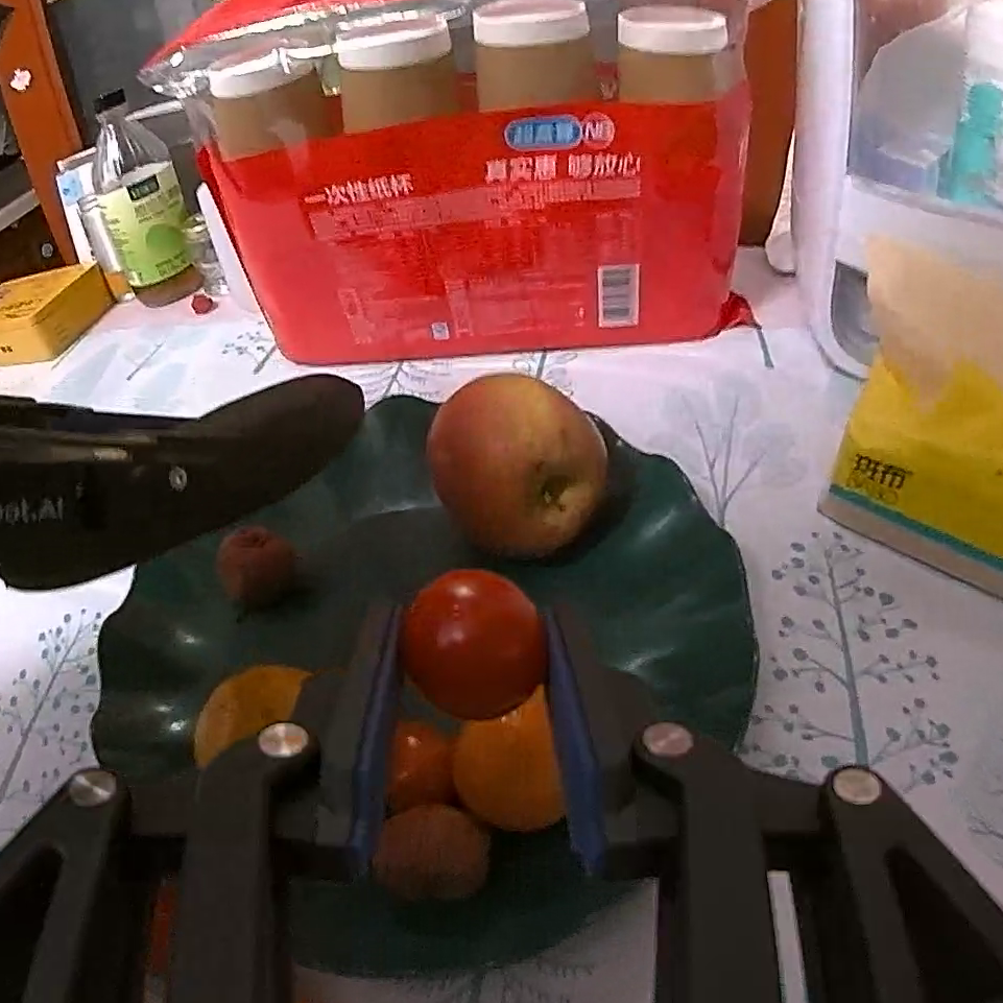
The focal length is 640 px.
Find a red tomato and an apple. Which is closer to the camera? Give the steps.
Red tomato: at (475, 643), depth ≈ 10.9 cm
Apple: at (522, 466), depth ≈ 21.6 cm
Compare the depths: 10.9 < 21.6
Closer to the camera: red tomato
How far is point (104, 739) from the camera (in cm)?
18.4
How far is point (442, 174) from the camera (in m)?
0.285
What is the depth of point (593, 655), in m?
0.103
